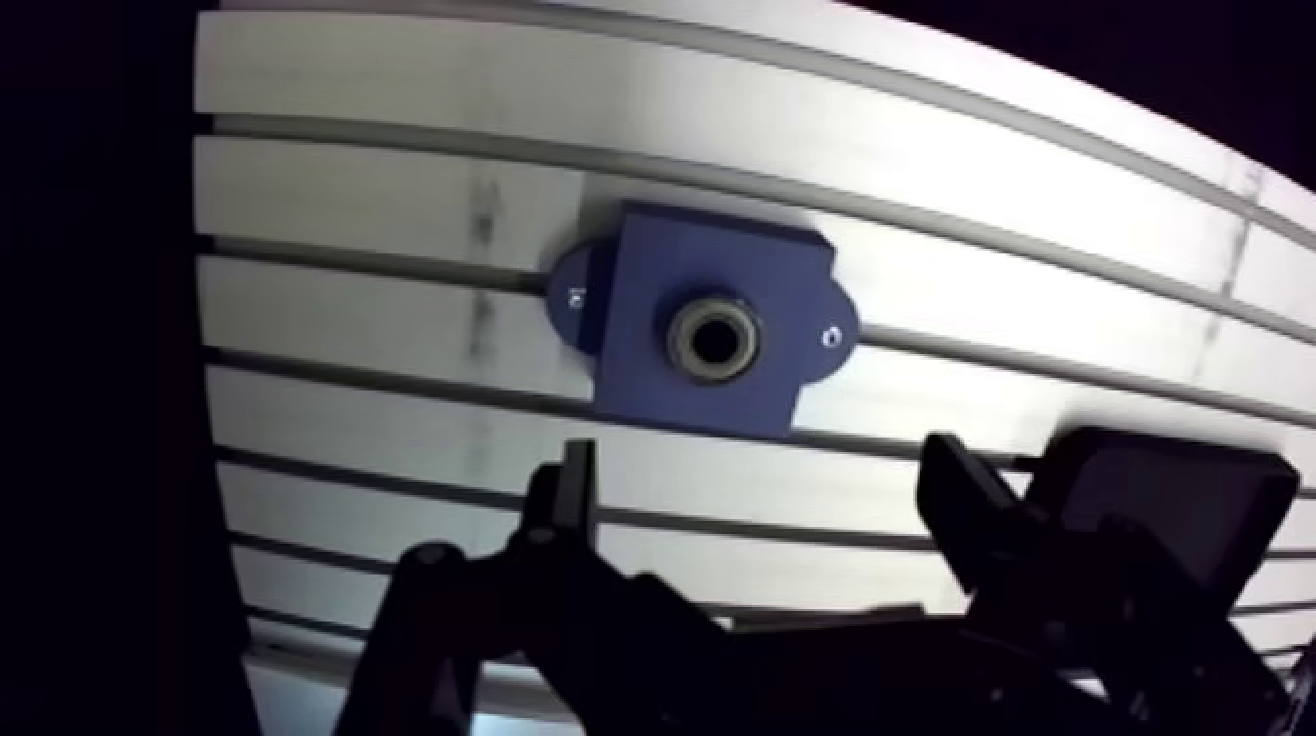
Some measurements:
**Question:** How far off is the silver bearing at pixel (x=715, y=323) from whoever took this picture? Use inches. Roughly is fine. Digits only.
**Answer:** 10

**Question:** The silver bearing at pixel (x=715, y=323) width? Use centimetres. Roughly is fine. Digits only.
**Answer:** 3

